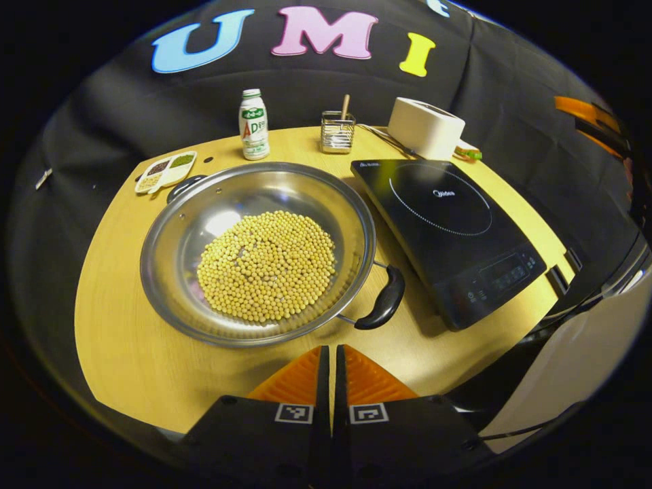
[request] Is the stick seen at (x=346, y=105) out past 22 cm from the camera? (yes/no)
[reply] Yes.
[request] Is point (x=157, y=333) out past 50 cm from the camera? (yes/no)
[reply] No.
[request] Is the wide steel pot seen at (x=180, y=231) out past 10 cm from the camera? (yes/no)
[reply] Yes.
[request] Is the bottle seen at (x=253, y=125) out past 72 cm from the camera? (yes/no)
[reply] No.
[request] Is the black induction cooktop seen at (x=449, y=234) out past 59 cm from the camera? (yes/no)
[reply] No.
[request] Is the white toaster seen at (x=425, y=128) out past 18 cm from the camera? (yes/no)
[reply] Yes.
